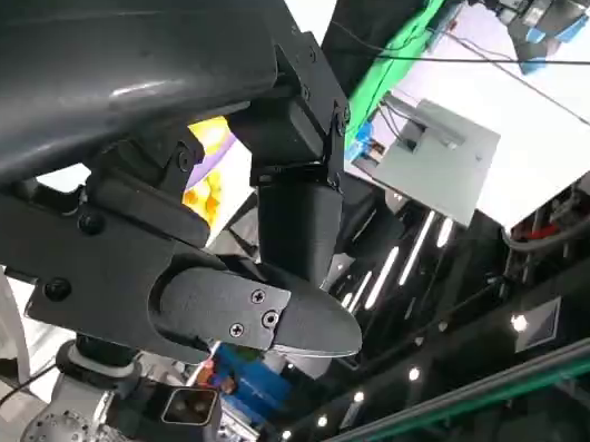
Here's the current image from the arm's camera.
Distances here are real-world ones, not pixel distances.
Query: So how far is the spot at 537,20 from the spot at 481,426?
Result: Estimated: 3.12 meters.
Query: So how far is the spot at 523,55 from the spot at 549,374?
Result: Estimated: 2.33 meters.
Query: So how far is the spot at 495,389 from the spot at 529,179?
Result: Estimated: 1.69 meters.
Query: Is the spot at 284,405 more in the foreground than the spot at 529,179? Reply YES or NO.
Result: NO
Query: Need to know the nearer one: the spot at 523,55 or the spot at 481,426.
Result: The spot at 523,55, I think.
